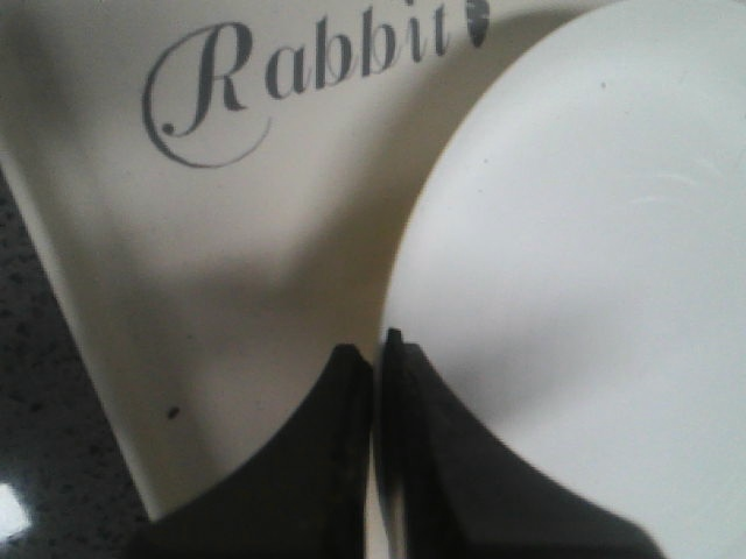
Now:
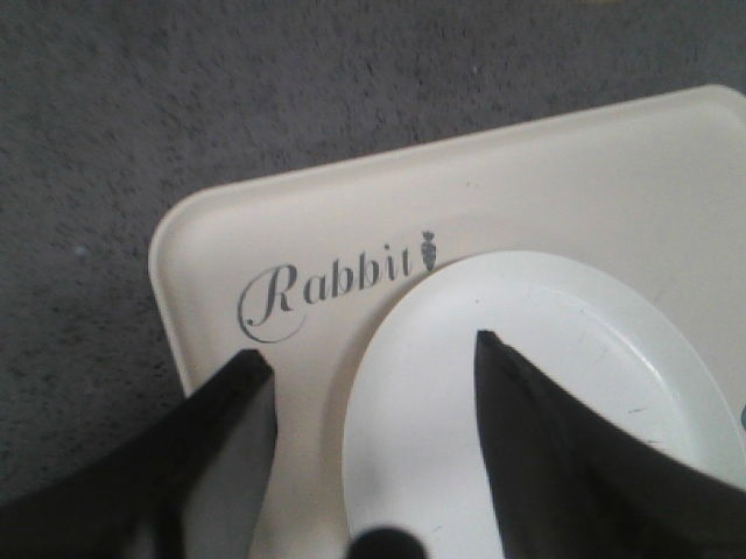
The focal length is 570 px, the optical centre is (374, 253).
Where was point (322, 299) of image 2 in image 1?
[298, 91]
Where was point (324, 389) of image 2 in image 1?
[305, 246]
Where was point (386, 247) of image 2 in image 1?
[408, 0]
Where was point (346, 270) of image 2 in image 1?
[340, 40]
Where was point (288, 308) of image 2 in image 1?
[238, 104]
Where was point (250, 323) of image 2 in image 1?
[168, 130]
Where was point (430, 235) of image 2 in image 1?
out of view
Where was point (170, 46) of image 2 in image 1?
out of view
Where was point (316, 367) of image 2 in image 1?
[291, 210]
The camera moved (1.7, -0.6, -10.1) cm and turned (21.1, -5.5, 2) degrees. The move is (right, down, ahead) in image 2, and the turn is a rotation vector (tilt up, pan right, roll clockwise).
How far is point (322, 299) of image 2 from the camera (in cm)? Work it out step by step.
Same point in image 1: (298, 91)
Lens distortion: small
With the camera's turn undone = (298, 91) rotated by (-21.1, 5.5, -2) degrees = (354, 307)
Parallax in x = 354 - 322 = 32 px
Pixels from centre = 354 - 374 = -20 px
Depth = (focal length * move right - pixels from centre * move ahead) / parallax = (570 * 1.7 - (-20) * (-10.1)) / 32 = (969 - 202) / 32 = 767 / 32 = 24.0 cm
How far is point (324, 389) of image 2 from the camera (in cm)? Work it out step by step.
Same point in image 1: (305, 246)
Lens distortion: small
With the camera's turn undone = (305, 246) rotated by (-21.1, 5.5, -2) degrees = (362, 466)
Parallax in y = 466 - 389 = 77 px
Pixels from centre = 466 - 253 = 213 px
Depth = (focal length * move down - pixels from centre * move ahead) / parallax = (570 * (-0.6) - 213 * (-10.1)) / 77 = (-342 - (-2151.3)) / 77 = 1809.3 / 77 = 23.5 cm
